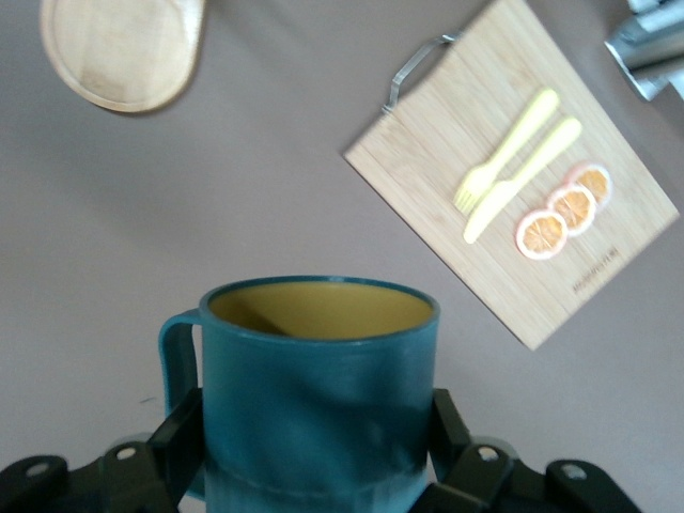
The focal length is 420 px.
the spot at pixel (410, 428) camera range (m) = 0.116
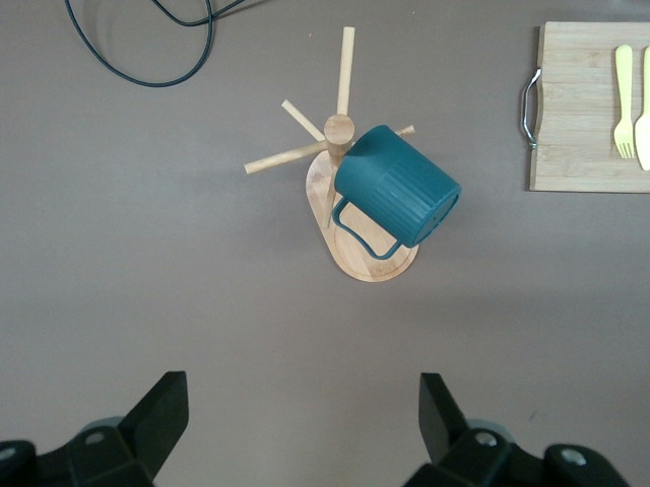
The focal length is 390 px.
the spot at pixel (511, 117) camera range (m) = 0.585
